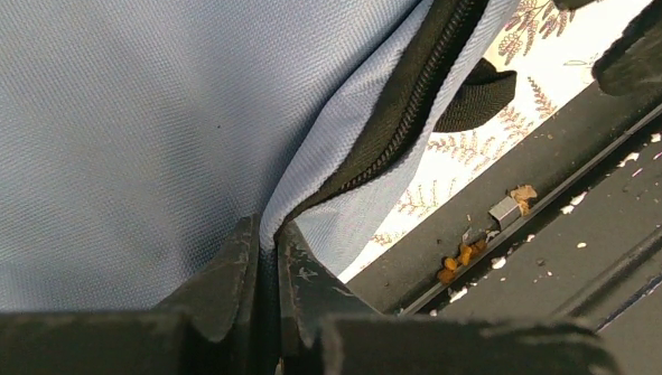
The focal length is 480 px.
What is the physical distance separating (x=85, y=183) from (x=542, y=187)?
220 millimetres

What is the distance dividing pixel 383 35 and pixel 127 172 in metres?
0.101

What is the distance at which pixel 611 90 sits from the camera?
132 millimetres

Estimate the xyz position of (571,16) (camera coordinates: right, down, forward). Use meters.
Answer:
(0.116, -0.084, 0.244)

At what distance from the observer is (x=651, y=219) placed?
263 mm

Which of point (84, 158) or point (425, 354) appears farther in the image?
point (84, 158)

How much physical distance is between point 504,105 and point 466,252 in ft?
0.260

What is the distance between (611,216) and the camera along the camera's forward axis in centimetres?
26.0

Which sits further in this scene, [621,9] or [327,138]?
[621,9]

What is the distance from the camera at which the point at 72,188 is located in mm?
168

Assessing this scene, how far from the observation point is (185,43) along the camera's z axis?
153 millimetres

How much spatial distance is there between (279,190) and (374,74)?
0.132ft

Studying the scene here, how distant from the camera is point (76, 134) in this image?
16.3 cm

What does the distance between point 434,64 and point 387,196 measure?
3.8 cm

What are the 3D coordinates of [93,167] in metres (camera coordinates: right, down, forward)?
(-0.087, -0.007, 0.167)

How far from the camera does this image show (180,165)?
164 mm

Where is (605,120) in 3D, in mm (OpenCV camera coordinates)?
(138, -34, 257)

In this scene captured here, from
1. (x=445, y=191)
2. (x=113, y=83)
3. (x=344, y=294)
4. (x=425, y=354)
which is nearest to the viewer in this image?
(x=425, y=354)

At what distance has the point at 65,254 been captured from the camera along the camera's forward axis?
0.573ft

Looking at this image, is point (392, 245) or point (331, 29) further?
point (392, 245)

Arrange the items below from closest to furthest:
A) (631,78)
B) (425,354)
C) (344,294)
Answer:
(425,354) < (344,294) < (631,78)

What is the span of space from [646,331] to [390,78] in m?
0.226

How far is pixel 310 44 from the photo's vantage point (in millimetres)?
133
